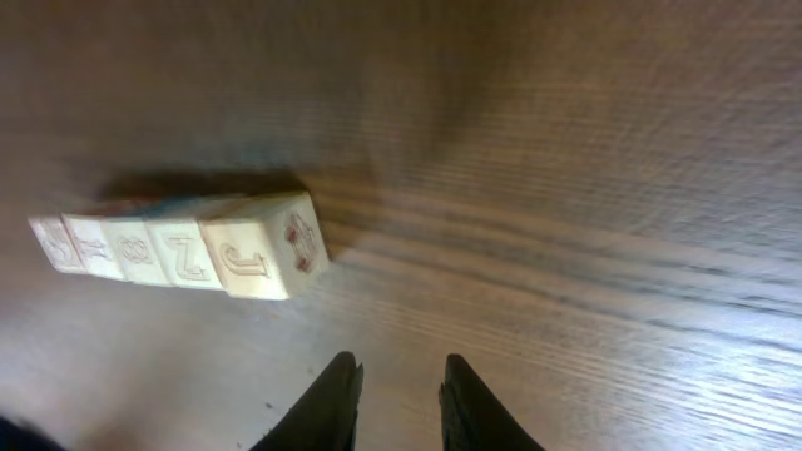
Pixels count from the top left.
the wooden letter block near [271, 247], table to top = 0.030 meters.
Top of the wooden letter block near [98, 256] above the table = 0.031 meters.
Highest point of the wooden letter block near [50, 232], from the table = 0.031 meters.
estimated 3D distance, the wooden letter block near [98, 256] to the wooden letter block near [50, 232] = 0.035 meters.
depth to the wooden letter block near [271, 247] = 0.139 meters.
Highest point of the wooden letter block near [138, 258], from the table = 0.030 meters.
